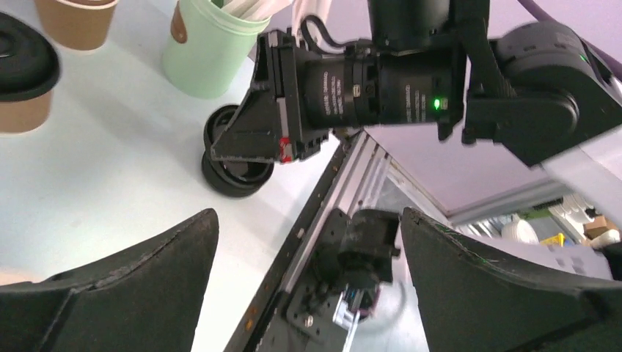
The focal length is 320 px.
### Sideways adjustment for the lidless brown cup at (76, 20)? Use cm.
Left 25.9 cm.

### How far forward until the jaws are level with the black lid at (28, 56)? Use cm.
17.1 cm.

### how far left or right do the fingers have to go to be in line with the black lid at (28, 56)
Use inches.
Left 9.5 in.

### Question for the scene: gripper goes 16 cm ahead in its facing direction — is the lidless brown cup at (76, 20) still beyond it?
Yes.

